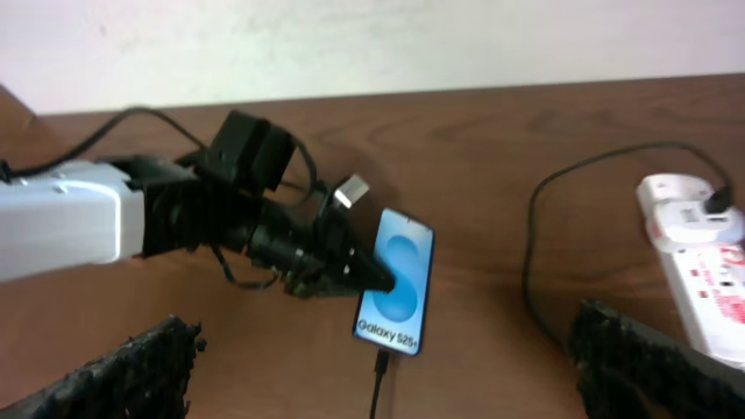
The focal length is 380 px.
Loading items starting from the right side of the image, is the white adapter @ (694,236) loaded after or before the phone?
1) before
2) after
1

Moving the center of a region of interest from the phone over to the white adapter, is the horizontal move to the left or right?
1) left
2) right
2

